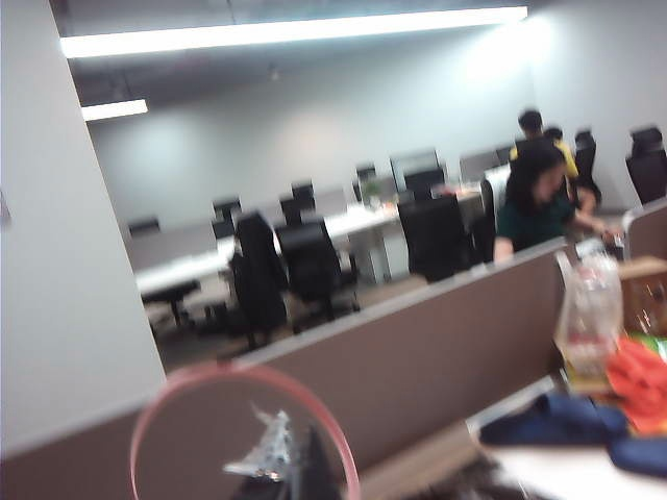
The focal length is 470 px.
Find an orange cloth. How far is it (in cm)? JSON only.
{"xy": [636, 370], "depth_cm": 95.1}
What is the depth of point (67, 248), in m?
2.067
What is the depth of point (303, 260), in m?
3.822
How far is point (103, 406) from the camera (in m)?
2.131
